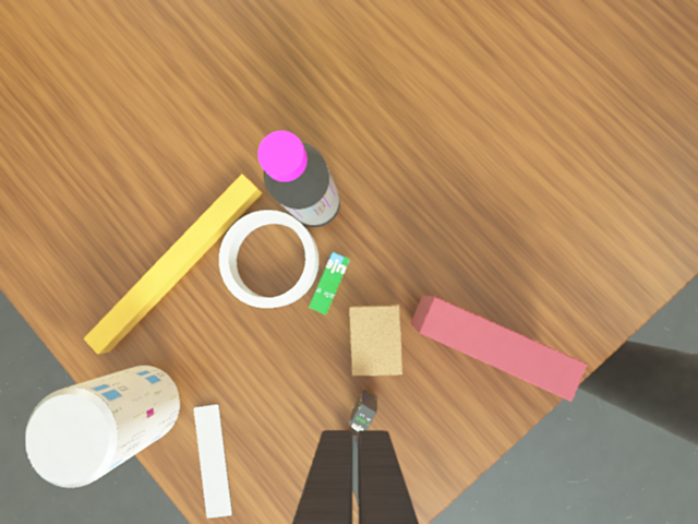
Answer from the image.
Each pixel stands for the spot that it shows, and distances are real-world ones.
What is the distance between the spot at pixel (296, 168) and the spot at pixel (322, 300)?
about 17.1 cm
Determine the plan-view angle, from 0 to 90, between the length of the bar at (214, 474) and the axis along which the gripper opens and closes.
about 81°
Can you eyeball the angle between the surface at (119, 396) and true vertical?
about 0°
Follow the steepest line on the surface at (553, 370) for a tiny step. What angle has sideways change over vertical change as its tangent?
about 90°
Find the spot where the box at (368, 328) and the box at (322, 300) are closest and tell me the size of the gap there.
about 1.9 cm
